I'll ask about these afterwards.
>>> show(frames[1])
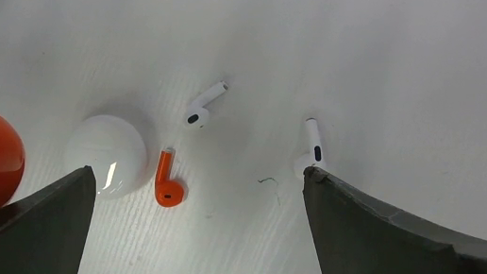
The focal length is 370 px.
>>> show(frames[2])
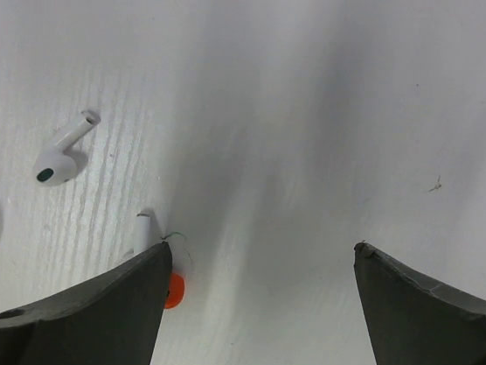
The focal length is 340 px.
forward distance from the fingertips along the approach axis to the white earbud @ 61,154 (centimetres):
2
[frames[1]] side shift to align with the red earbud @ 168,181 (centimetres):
2 to the left
